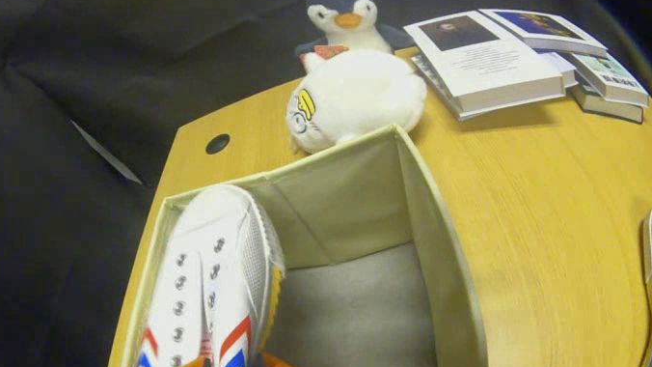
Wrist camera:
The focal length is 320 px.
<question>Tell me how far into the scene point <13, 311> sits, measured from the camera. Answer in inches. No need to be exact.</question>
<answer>Maybe 16 in.</answer>
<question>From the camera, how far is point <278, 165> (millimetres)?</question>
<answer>Maybe 494 mm.</answer>
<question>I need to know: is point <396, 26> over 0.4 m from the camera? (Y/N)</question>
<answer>Y</answer>
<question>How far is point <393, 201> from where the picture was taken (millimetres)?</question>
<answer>Its depth is about 261 mm.</answer>
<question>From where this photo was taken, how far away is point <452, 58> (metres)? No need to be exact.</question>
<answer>Roughly 0.41 m.</answer>
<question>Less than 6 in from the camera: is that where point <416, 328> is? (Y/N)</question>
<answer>N</answer>
